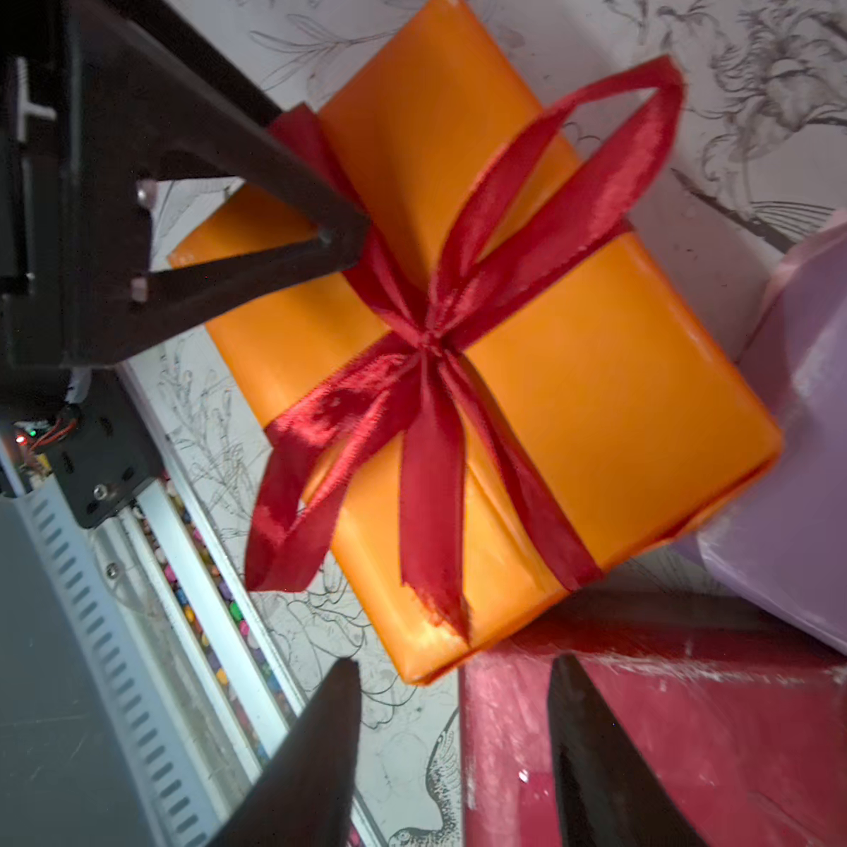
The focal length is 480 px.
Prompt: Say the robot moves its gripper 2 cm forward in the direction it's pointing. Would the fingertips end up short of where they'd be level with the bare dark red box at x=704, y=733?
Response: Yep

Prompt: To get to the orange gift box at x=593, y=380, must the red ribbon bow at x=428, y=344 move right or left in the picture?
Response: right

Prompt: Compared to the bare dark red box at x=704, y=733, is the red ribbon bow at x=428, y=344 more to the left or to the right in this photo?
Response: left

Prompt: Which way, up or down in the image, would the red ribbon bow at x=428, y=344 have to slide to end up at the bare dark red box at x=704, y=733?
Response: down

